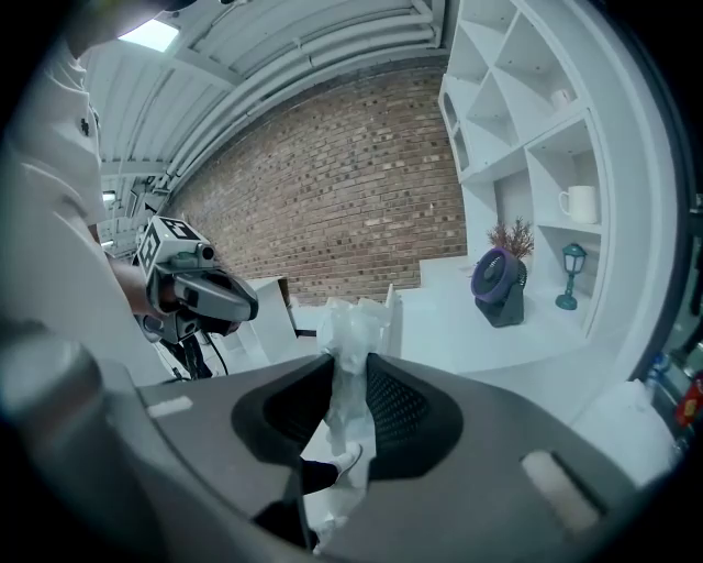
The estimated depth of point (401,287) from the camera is 4.7 feet.
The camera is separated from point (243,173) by 5.0 feet.
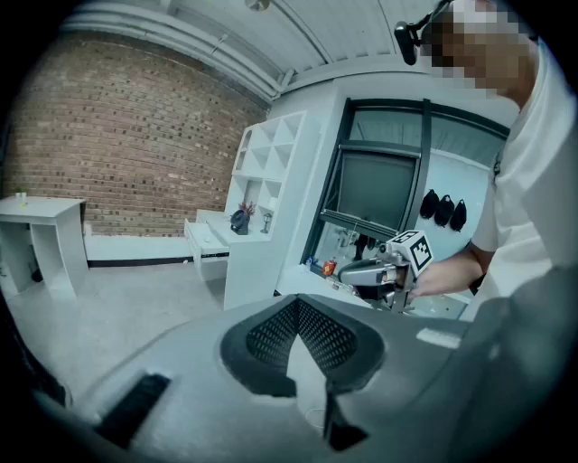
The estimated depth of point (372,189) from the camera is 4.2 feet.
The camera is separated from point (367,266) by 0.8 feet.
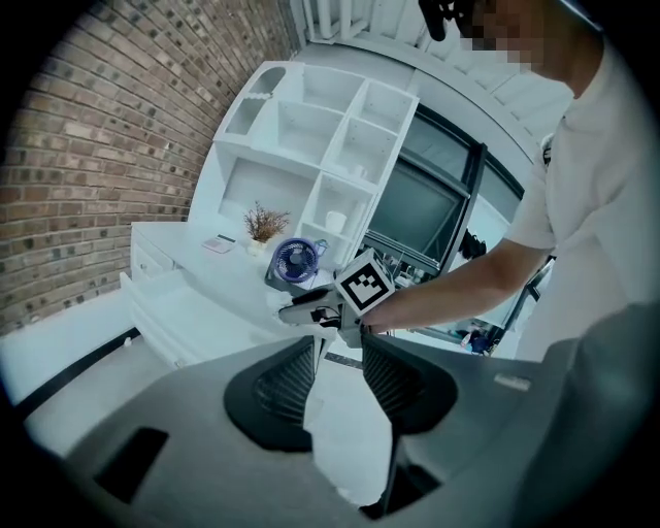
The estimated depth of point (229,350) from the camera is 1.1 feet.
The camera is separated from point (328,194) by 3.1 feet.
